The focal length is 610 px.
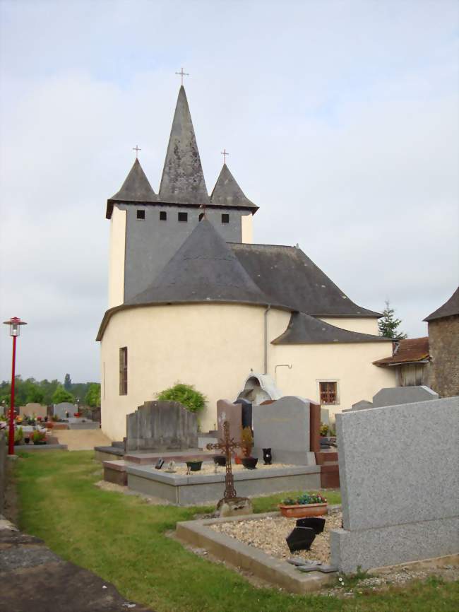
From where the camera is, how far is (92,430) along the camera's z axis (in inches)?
1114

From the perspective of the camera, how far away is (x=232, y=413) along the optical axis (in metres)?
14.8

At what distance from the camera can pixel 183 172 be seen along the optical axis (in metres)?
35.0

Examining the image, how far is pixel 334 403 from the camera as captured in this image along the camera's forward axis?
22250mm

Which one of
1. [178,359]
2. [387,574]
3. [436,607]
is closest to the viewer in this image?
[436,607]

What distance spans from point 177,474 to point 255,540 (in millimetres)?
4110

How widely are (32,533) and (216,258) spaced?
622 inches

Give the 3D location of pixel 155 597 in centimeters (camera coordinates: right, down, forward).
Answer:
(-66, 260, 548)

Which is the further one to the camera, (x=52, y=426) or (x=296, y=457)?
(x=52, y=426)

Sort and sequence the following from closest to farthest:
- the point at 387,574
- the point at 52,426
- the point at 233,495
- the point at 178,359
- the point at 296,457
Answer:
1. the point at 387,574
2. the point at 233,495
3. the point at 296,457
4. the point at 178,359
5. the point at 52,426

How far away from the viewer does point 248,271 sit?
90.7 feet

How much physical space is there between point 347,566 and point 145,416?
9687 millimetres

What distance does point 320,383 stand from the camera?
22.5 meters

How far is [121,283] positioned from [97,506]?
22.4m

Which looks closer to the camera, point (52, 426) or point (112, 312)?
point (112, 312)

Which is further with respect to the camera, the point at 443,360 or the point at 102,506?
the point at 443,360

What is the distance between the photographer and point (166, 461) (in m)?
13.0

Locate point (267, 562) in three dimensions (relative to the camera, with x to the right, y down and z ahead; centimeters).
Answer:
(36, 240, 575)

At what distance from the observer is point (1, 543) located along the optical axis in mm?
4855

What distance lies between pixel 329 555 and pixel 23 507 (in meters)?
6.19

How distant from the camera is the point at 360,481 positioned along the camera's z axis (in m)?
5.66

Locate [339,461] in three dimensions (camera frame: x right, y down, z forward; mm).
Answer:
(1027, 1449, 5746)

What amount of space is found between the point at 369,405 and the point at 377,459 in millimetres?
13154
